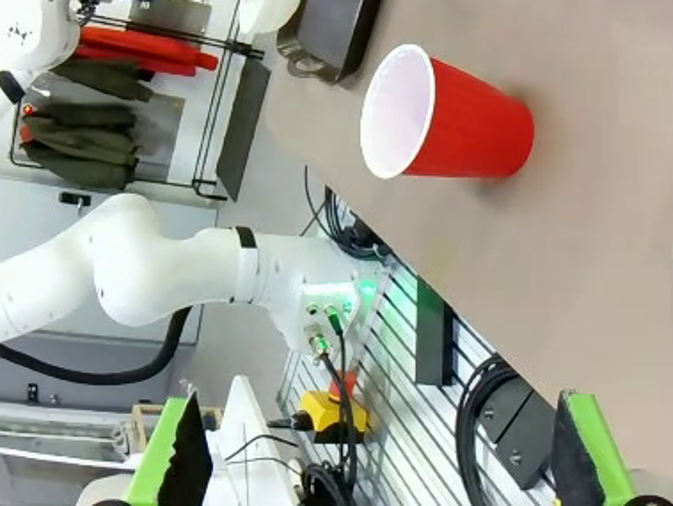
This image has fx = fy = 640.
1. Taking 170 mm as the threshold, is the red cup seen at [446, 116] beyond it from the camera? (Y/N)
Y
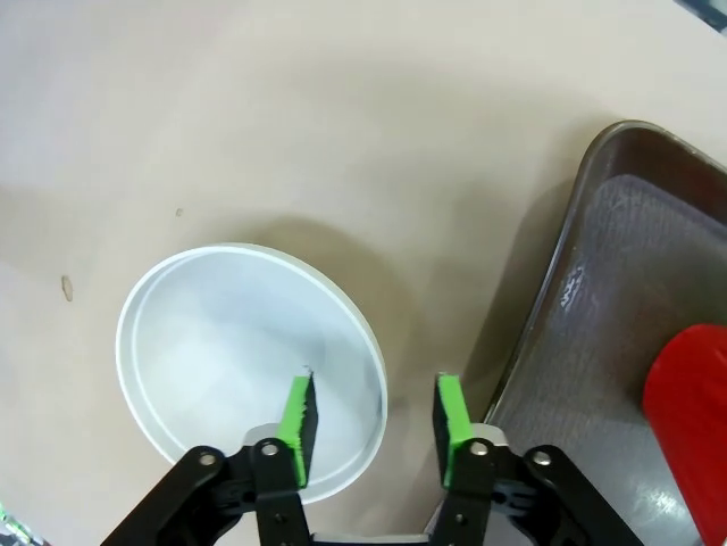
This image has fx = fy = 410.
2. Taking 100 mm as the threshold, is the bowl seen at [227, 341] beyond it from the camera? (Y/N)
Y
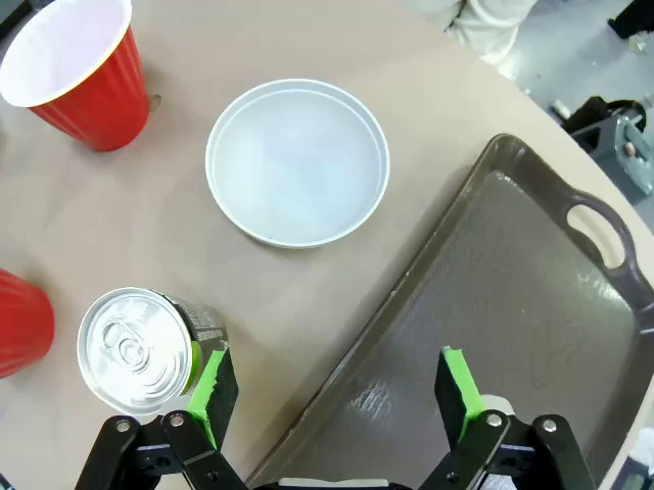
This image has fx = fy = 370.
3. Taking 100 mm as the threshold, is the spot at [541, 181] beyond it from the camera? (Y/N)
Y
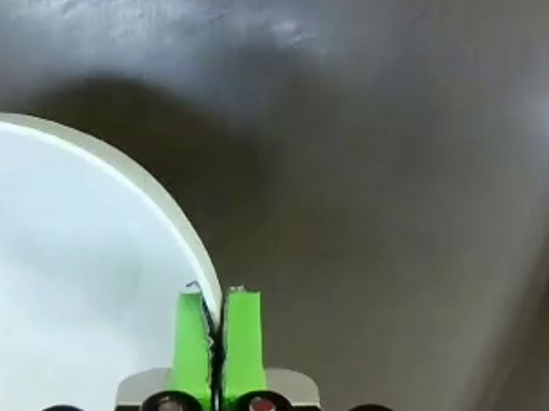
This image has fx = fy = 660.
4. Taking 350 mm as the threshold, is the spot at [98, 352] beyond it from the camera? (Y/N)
N
